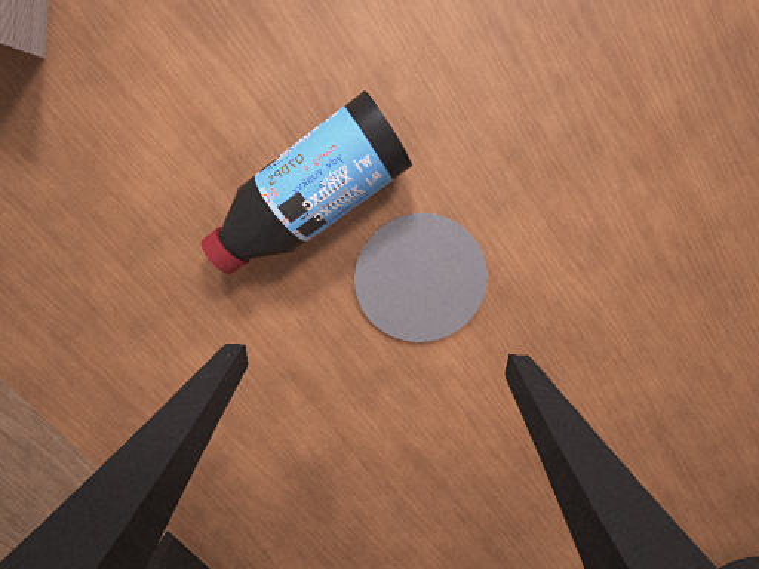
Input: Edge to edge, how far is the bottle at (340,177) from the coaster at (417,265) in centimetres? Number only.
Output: 3
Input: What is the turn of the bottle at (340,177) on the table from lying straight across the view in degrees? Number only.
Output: 35
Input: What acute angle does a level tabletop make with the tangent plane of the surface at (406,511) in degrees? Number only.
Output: 0
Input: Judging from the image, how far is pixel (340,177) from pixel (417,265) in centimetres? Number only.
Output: 9
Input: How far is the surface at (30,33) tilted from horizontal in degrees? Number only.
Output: 90
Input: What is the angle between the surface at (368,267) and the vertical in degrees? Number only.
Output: 90
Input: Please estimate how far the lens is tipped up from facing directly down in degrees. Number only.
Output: 15
